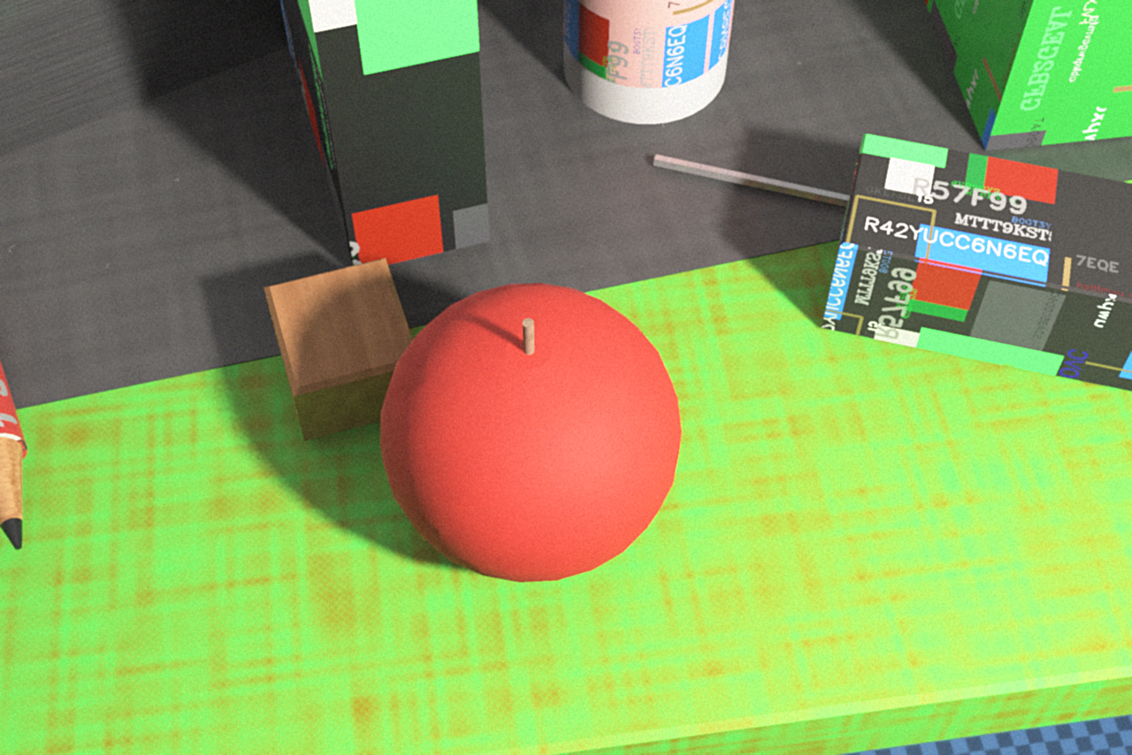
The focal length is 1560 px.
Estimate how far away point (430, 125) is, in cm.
40.7
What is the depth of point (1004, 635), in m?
0.381
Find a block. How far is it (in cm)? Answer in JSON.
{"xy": [339, 344], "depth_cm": 40.1}
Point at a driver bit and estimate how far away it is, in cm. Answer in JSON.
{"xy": [751, 181], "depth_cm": 46.3}
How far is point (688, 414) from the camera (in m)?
0.419
